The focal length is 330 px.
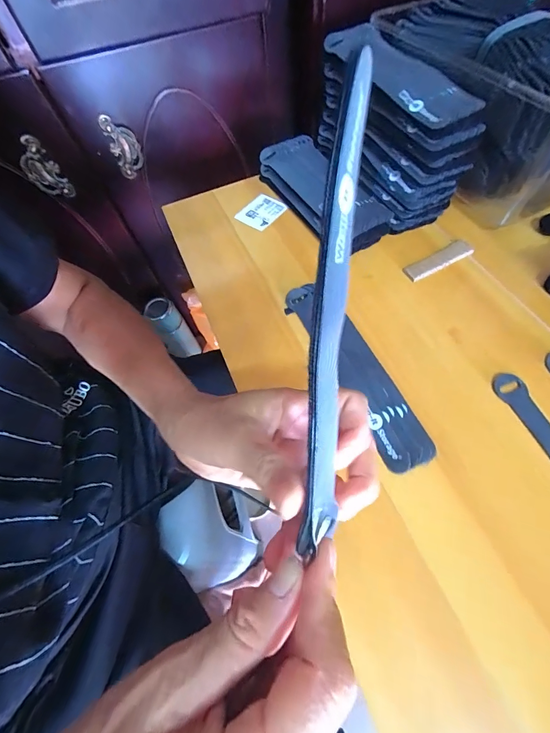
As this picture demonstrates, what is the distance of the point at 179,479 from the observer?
42.7cm

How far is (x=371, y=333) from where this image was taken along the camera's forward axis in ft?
1.055

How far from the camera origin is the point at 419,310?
13.04 inches

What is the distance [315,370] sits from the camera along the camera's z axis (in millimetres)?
128

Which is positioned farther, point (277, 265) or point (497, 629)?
point (277, 265)

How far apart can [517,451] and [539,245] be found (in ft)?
0.830

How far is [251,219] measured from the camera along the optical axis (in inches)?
16.34

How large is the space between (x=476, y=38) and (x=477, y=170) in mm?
128

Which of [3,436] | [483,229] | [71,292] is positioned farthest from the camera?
[483,229]

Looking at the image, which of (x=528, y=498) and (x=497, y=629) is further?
(x=528, y=498)

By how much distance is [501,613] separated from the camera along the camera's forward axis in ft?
0.751

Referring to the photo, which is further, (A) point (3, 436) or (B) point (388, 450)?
(B) point (388, 450)

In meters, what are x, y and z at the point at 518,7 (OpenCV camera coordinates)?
(0.257, -0.380, 0.293)

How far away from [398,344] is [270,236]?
0.211m

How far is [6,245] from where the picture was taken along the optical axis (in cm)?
22.9

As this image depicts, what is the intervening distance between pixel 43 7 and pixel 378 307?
0.475 metres

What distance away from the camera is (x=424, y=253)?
1.187 ft

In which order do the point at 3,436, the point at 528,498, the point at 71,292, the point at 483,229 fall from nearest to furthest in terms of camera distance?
the point at 3,436 → the point at 528,498 → the point at 71,292 → the point at 483,229

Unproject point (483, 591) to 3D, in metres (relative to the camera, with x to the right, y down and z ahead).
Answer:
(0.144, 0.150, 0.236)

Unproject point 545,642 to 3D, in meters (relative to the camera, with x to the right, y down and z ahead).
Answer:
(0.171, 0.170, 0.219)

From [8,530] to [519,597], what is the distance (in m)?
0.340

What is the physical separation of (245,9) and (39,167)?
0.351m

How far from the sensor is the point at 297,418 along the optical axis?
0.194 meters
